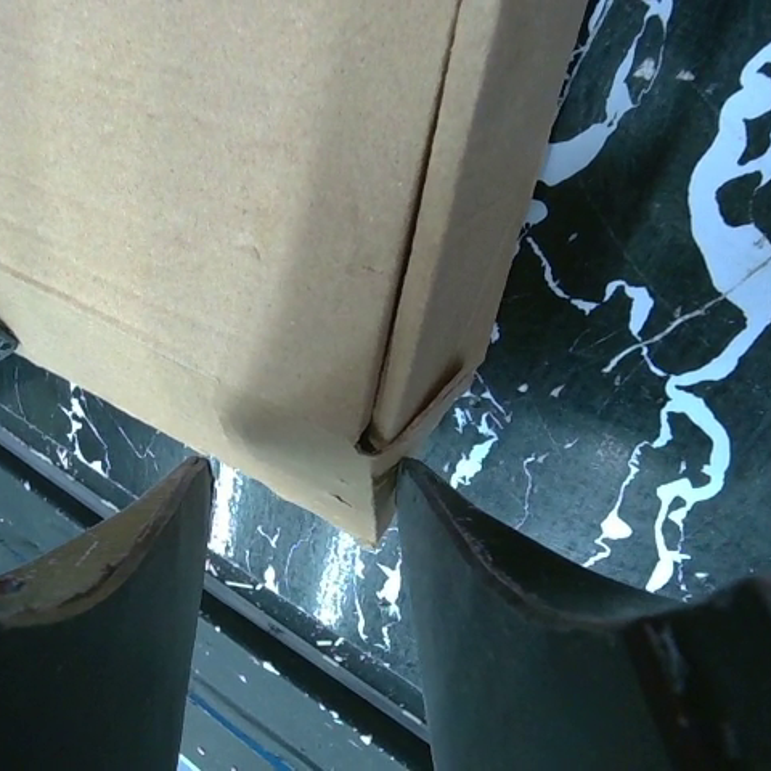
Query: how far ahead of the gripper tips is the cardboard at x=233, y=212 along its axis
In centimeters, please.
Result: 1.8
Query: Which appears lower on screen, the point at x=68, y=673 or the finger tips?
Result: The point at x=68, y=673
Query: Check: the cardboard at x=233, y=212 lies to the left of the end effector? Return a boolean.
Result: True
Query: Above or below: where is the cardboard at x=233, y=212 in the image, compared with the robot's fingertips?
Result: Above
